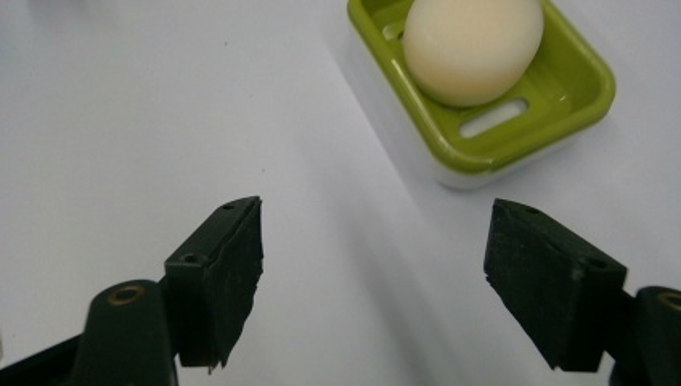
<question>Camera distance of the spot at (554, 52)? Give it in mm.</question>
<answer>179mm</answer>
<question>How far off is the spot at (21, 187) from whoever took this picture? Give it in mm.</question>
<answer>211mm</answer>
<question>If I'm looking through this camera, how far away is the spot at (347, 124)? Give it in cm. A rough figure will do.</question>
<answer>20cm</answer>
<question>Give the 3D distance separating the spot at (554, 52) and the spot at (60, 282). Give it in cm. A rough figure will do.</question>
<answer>29cm</answer>
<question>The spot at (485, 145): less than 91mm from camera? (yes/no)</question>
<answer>no</answer>
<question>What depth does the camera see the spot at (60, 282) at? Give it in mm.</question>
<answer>190mm</answer>
